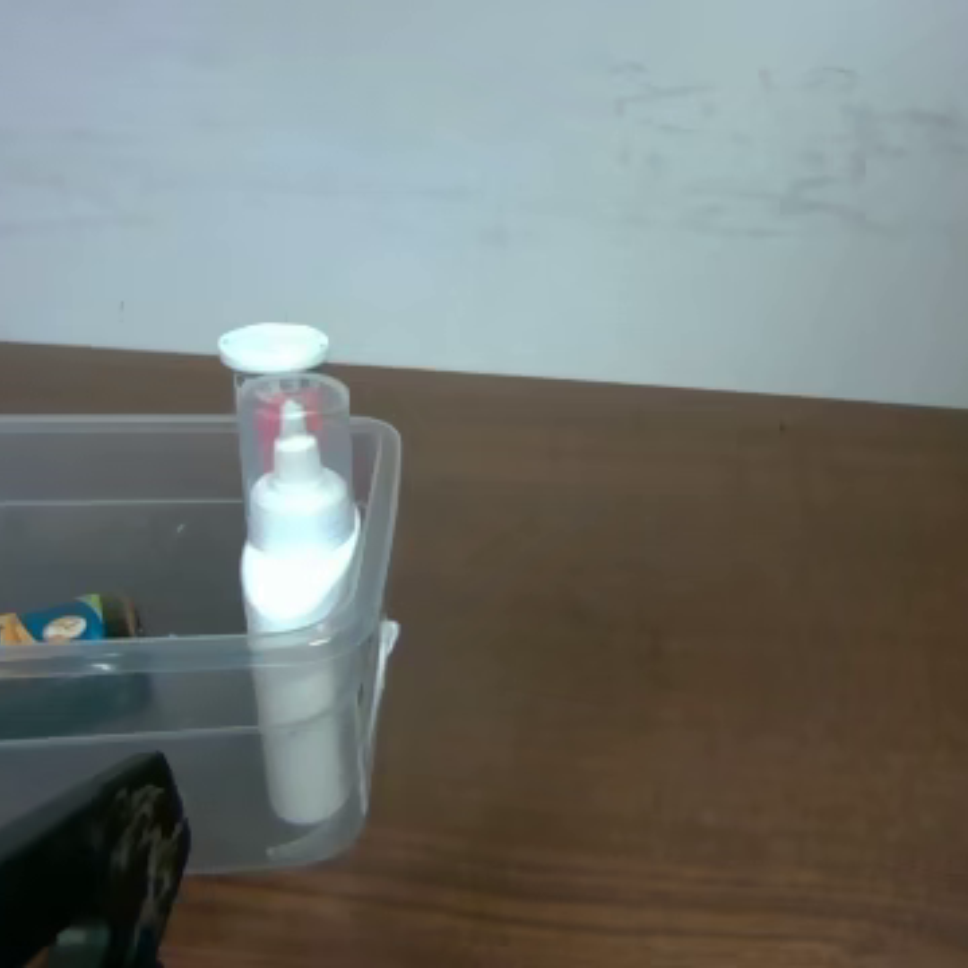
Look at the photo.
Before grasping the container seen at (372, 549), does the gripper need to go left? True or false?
true
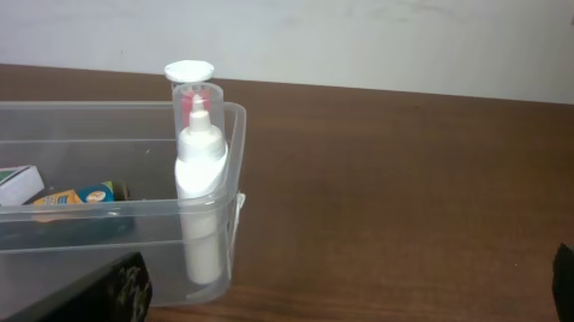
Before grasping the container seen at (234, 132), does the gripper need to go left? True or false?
true
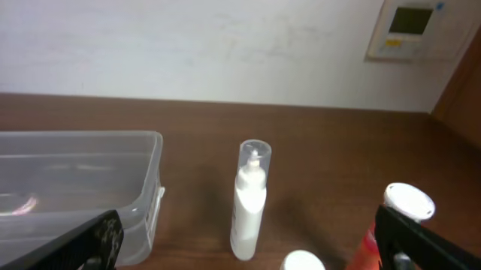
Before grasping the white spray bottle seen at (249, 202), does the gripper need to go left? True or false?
false
